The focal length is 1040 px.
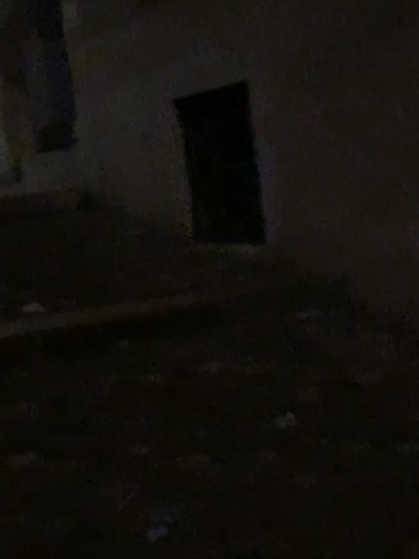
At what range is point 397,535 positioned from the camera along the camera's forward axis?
2.58 metres

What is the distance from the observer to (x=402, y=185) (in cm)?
377

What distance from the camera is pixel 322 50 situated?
4.10 m

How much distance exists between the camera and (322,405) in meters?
3.32

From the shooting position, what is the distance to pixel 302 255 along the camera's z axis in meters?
4.51

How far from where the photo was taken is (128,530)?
258cm
